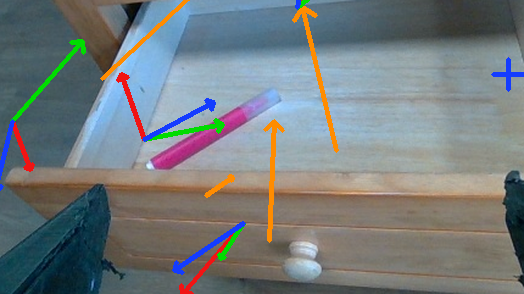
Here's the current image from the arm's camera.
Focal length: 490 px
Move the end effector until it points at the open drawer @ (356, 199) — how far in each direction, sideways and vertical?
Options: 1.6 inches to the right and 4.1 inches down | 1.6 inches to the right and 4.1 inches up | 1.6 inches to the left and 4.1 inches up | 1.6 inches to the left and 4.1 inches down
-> 1.6 inches to the right and 4.1 inches down
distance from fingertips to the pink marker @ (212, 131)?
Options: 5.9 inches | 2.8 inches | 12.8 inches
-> 12.8 inches
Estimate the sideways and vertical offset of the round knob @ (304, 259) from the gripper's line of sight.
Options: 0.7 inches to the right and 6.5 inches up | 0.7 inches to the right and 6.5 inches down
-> 0.7 inches to the right and 6.5 inches down
